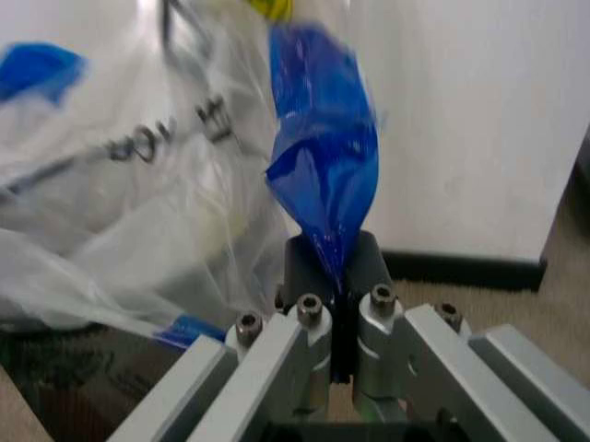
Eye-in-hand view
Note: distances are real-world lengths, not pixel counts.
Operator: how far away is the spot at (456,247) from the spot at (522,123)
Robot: Close to 16.2 centimetres.
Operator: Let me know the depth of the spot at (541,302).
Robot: I'd say 49.5 centimetres.
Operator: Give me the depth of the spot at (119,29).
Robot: Looks like 44.8 centimetres.
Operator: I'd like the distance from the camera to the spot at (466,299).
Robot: 51.3 centimetres.
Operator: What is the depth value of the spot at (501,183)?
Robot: 44.8 centimetres or so.
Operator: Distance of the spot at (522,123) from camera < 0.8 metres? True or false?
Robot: true
